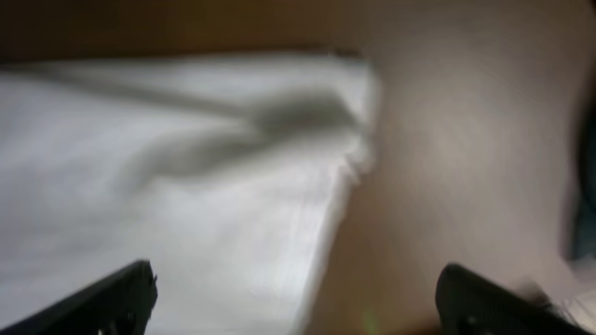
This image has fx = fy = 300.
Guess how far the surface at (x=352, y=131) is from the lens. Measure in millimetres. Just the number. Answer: 211
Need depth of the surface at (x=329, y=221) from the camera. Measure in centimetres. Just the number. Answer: 25.0
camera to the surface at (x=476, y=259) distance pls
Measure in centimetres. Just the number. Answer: 29.6
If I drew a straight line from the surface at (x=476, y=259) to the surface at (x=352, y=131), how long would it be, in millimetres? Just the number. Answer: 200
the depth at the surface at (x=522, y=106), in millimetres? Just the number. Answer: 215
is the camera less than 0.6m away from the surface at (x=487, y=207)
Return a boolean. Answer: True
